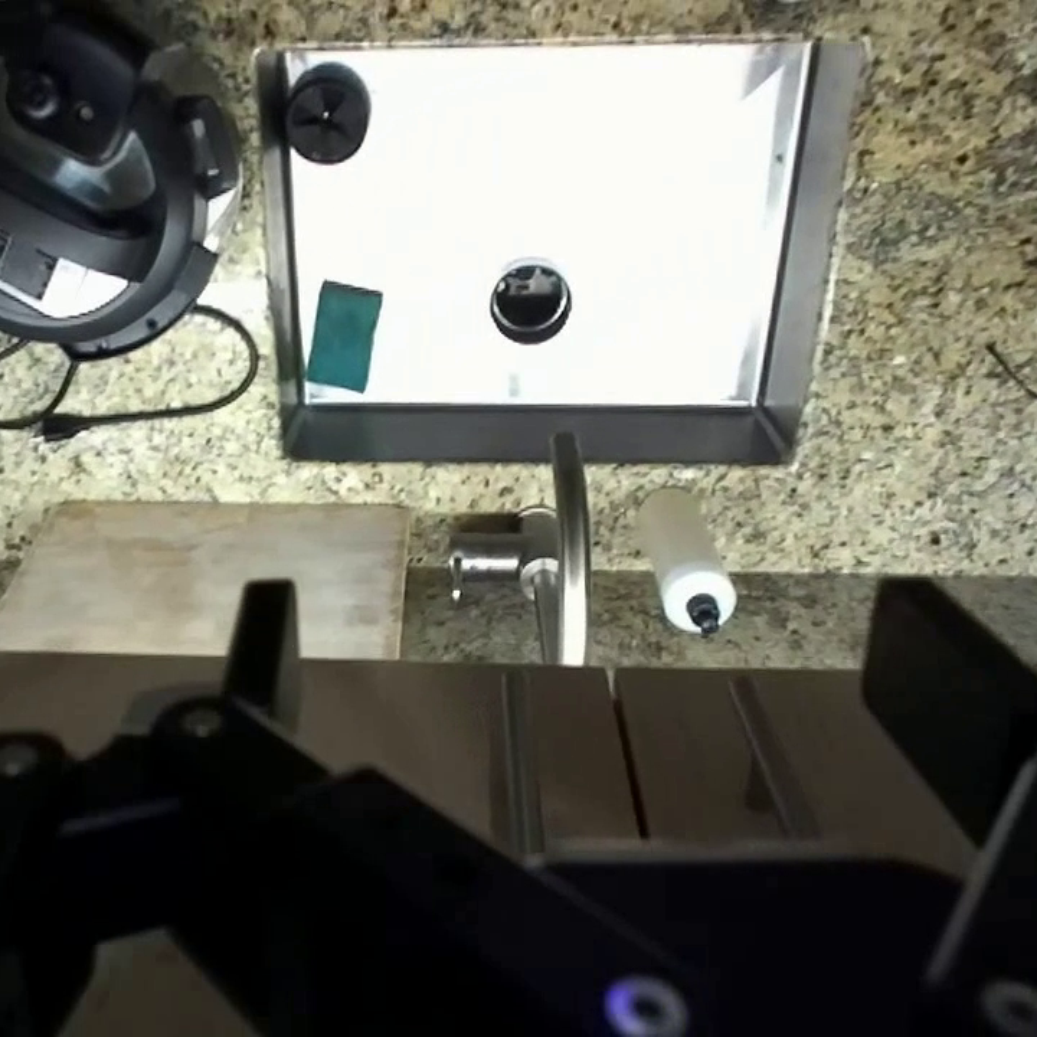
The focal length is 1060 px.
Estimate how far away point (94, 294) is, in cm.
75.2
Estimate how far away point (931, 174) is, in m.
0.92
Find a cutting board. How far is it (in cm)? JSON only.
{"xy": [133, 578], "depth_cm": 100.0}
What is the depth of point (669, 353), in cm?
117.6
